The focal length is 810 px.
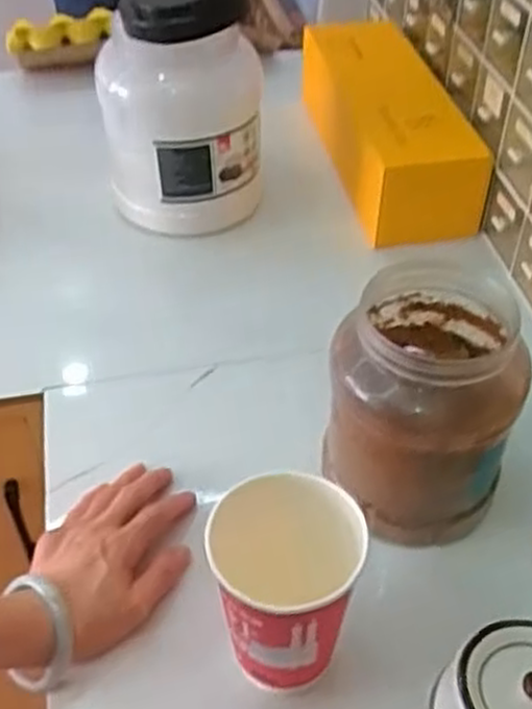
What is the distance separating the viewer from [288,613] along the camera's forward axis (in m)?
0.413

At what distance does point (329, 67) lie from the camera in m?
1.003

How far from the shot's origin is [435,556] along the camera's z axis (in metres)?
0.589

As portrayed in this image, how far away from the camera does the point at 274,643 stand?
1.477 ft

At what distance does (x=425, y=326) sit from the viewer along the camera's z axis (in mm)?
612

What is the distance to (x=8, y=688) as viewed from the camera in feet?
3.972

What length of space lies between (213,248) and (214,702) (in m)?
0.481

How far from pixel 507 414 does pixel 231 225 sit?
0.456 metres

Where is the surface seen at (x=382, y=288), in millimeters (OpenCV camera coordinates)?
(80, -46, 558)

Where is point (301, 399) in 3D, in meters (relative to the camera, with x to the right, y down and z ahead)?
(0.034, 0.042, 0.754)

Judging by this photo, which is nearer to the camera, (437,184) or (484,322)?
(484,322)

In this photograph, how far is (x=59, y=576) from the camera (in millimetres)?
534

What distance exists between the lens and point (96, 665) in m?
0.527

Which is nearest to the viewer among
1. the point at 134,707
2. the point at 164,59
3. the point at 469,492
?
the point at 134,707

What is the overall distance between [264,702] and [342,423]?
0.612 ft

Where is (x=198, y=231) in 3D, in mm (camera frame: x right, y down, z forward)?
(-72, -131, 874)

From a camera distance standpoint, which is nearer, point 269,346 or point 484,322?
point 484,322

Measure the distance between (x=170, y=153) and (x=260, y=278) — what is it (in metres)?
0.151

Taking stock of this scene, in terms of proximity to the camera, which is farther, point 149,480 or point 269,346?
point 269,346

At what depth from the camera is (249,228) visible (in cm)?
88.5

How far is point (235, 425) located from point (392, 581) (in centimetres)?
23.8

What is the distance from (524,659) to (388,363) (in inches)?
7.29

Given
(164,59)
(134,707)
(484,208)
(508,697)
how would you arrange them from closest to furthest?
(508,697), (134,707), (164,59), (484,208)
